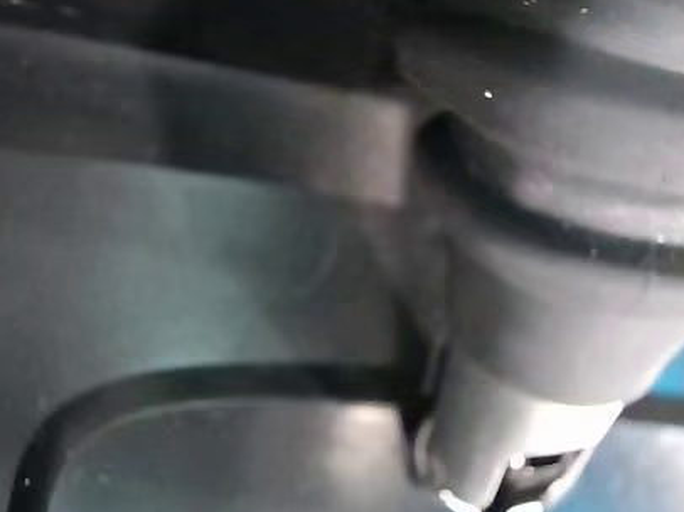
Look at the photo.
What's the camera depth reading for point (231, 19)?
A. 6.5 inches
B. 25.7 inches
C. 3.3 inches
D. 13.0 inches
-> C
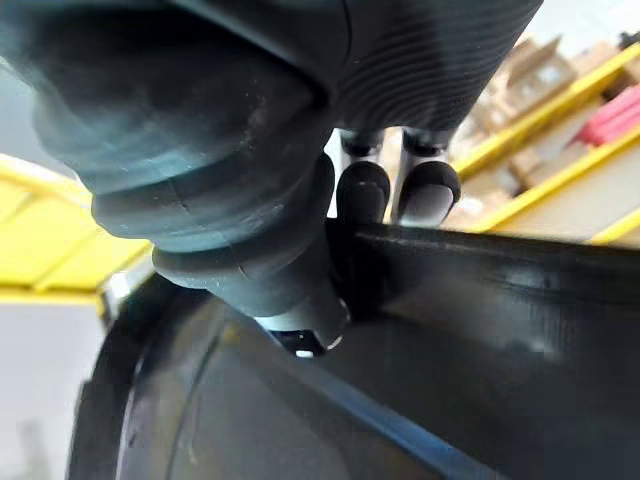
What's the camera depth reading for point (438, 321)?
A. 0.8 inches
B. 8.2 inches
C. 1.8 inches
D. 3.8 inches
-> D
